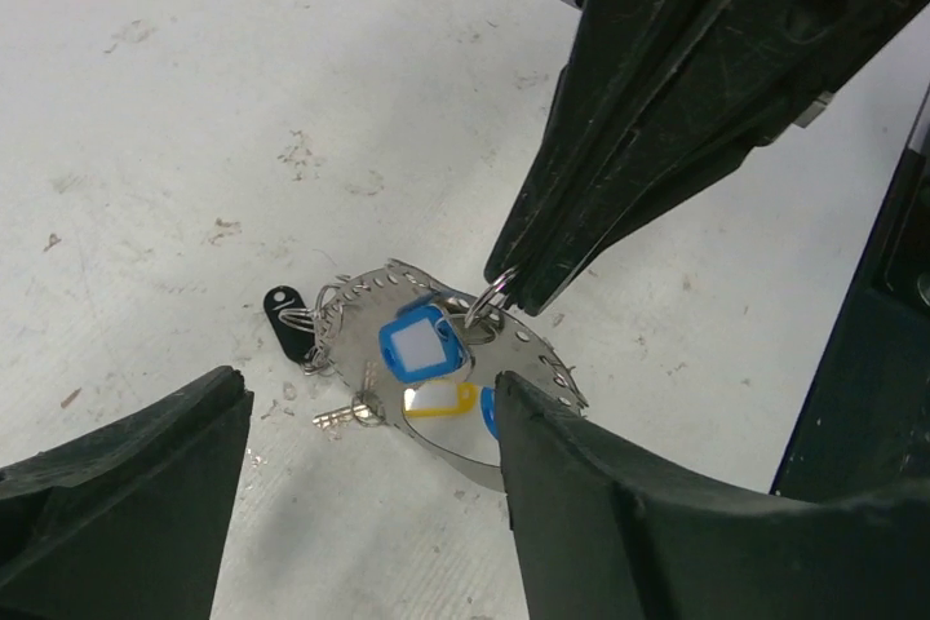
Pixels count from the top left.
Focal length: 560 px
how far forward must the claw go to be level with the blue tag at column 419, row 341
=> Roughly 23 mm.
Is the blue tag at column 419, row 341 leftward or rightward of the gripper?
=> Right.
